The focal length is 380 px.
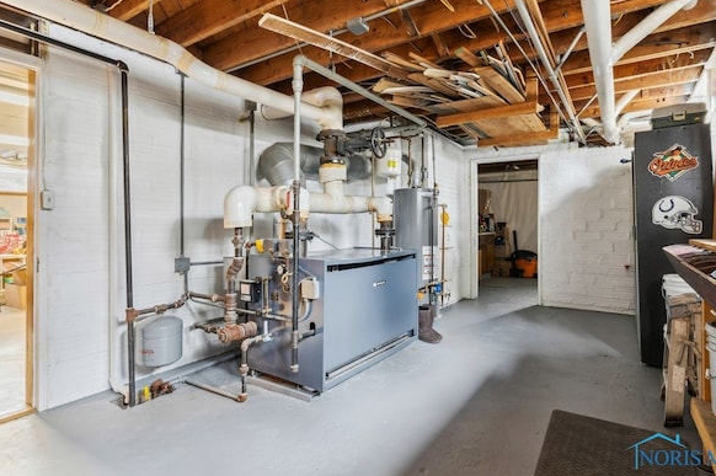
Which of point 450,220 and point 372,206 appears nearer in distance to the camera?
point 372,206

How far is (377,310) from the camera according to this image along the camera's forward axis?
3202mm

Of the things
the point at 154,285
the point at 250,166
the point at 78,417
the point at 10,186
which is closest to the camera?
the point at 78,417

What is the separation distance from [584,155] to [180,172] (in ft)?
17.0

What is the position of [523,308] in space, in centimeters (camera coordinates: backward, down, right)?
(-529, 99, 236)

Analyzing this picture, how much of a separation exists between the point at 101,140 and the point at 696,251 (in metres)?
3.57

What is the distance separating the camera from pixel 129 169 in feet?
9.15

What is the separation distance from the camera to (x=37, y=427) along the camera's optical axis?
231cm

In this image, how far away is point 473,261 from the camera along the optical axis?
19.8 feet

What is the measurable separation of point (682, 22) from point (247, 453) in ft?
12.3

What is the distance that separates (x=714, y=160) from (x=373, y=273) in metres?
2.79

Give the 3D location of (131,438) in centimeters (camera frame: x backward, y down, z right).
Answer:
(-219, 113, -127)

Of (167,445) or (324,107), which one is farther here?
(324,107)

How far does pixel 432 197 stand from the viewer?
13.7 feet

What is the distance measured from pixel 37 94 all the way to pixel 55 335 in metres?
1.53

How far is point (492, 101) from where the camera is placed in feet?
10.9

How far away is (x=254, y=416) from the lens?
2421 millimetres

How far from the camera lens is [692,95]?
3.85 m

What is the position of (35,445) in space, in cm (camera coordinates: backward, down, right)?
(-213, 112, -174)

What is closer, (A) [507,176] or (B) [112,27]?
(B) [112,27]

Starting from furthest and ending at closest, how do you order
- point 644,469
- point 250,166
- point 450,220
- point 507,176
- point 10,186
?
1. point 507,176
2. point 10,186
3. point 450,220
4. point 250,166
5. point 644,469

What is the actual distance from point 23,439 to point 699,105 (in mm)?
5072

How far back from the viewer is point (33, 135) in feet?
8.00
